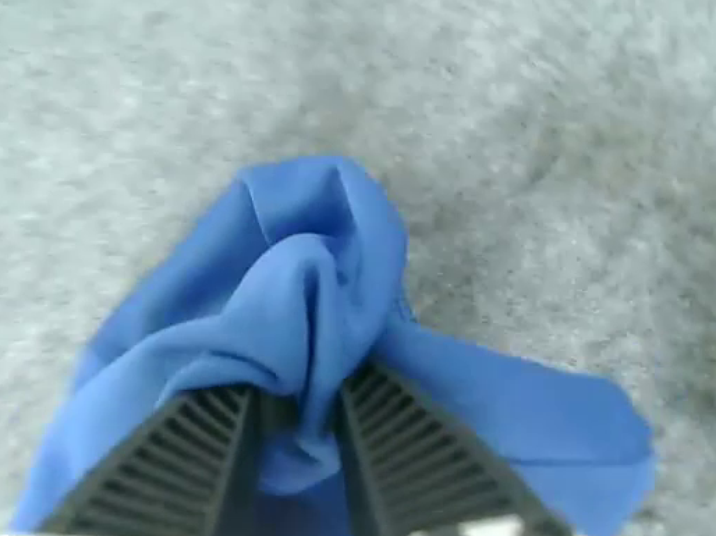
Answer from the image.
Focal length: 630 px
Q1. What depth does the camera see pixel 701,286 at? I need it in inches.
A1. 9.4 in, roughly.

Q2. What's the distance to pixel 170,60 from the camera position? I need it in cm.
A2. 27.3 cm from the camera.

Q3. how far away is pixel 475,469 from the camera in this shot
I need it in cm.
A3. The depth is 9.2 cm.

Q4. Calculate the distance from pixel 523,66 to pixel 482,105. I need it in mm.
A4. ~23 mm

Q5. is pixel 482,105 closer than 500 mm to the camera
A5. yes

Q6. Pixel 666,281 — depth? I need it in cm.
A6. Maybe 23.9 cm.

